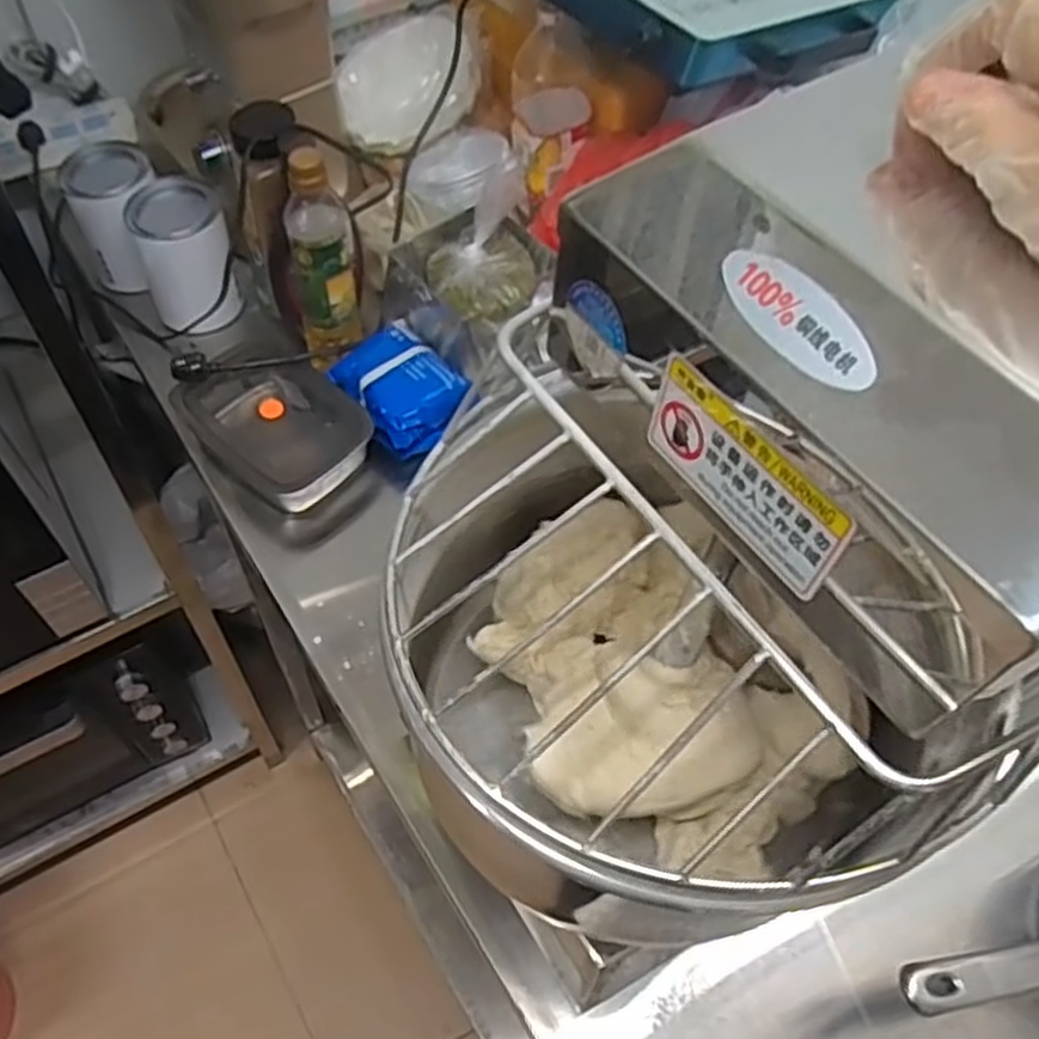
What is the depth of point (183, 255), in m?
0.874
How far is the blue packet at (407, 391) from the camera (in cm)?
85.9
